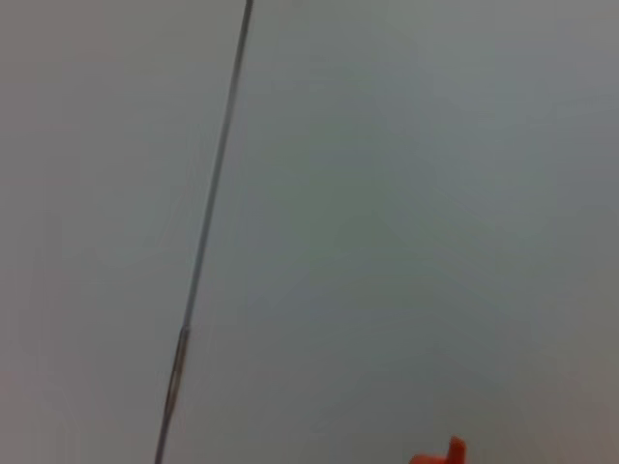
Checking point (x=590, y=416) against point (x=60, y=138), the one with less depth is point (x=60, y=138).
Given point (x=276, y=377) and point (x=503, y=53), the farther one from the lens is point (x=503, y=53).
Between point (x=614, y=310) and point (x=94, y=231), the greater distance from the camera belongs to point (x=614, y=310).
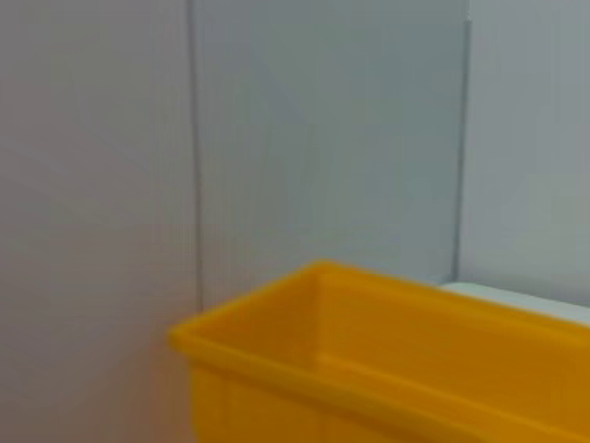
Checking point (x=210, y=252) against point (x=417, y=144), the one with less depth is point (x=210, y=252).
Given point (x=385, y=135) and point (x=79, y=18), the farther one from the lens is point (x=385, y=135).
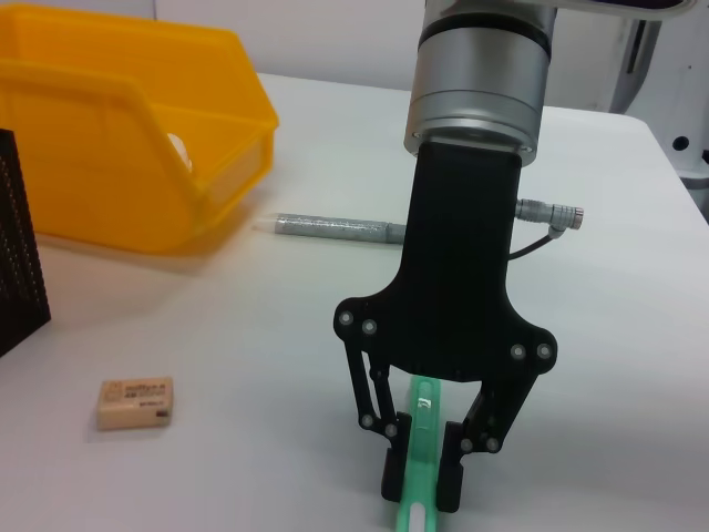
Checking point (x=322, y=206) against point (x=209, y=419), the one with less depth is point (x=209, y=419).
Given point (x=360, y=249) and point (x=342, y=356), the farther one from the lens is point (x=360, y=249).
